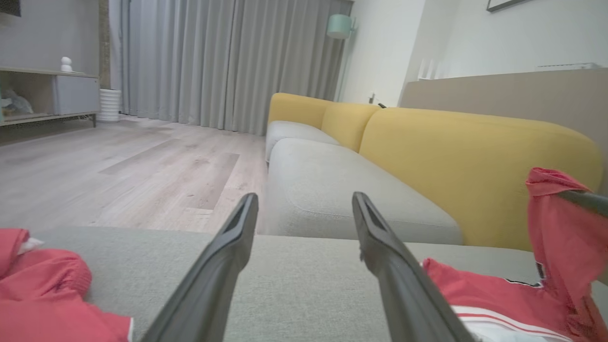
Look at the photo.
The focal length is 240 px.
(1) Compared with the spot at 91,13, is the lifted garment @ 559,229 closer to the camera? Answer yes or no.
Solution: Yes.
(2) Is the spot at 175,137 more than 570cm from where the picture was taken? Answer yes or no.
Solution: No.
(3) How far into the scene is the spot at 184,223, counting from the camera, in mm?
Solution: 1016mm.
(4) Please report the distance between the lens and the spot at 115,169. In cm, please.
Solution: 142.1cm.
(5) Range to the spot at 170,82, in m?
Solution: 3.229m.
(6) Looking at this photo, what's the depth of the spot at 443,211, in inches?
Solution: 30.1in.
